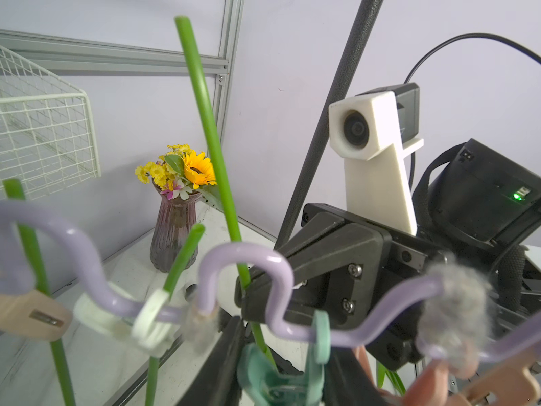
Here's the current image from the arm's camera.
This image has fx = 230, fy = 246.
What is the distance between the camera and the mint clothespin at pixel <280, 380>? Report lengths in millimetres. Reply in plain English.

The camera sees the mint clothespin at pixel <280, 380> at a depth of 90 millimetres.

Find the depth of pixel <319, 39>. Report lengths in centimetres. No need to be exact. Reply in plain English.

In camera coordinates, pixel <319, 39> has a depth of 50 centimetres.

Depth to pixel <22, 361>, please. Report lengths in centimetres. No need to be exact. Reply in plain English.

From the lens, pixel <22, 361> is about 37 centimetres away.

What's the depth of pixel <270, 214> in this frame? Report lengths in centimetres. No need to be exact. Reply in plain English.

Pixel <270, 214> lies at roughly 76 centimetres from the camera.

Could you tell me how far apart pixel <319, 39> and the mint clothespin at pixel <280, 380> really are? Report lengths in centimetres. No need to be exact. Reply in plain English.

In the real scene, pixel <319, 39> and the mint clothespin at pixel <280, 380> are separated by 59 centimetres, point to point.

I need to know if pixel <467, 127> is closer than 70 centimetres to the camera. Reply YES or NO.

YES

